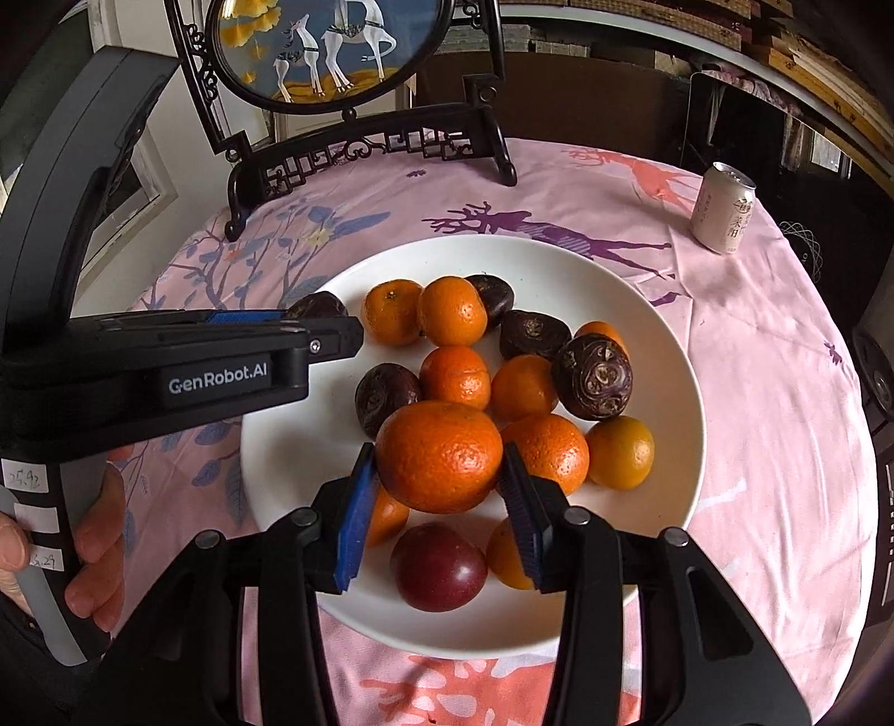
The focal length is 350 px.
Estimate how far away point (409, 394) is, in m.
0.17
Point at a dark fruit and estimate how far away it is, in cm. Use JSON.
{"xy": [591, 371], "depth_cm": 14.2}
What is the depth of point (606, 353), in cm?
14.2
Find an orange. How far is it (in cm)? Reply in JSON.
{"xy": [439, 452], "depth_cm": 10.2}
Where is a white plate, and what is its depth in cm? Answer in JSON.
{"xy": [302, 444], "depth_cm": 18.2}
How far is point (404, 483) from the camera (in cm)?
10.3
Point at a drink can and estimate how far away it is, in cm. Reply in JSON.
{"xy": [724, 233], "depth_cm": 24.2}
